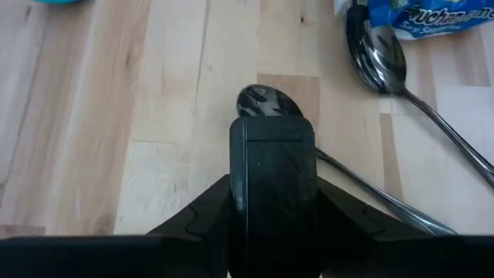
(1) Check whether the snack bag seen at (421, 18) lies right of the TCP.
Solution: yes
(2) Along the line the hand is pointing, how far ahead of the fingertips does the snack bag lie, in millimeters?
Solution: The snack bag: 87 mm.
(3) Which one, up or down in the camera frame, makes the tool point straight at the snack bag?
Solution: Up, in the camera frame.
